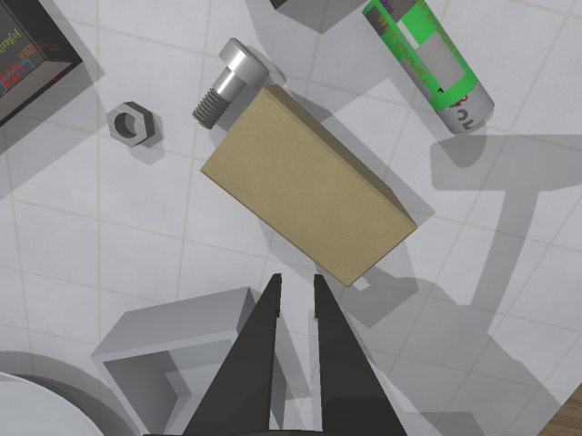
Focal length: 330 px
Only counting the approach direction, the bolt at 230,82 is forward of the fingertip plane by 5 cm.
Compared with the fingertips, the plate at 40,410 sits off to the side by 21 cm to the left.
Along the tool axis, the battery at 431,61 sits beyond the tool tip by 4 cm.
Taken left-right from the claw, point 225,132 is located 4 cm to the left.
